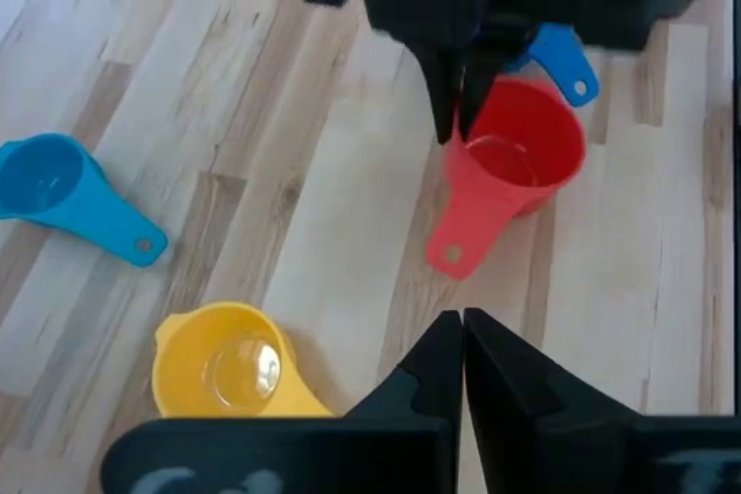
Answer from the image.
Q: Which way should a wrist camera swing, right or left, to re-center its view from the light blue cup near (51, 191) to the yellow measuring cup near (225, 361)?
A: Right.
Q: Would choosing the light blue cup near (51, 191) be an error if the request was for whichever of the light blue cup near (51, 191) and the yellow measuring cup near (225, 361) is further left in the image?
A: No.
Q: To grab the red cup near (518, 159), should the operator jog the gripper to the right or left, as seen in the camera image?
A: Right.
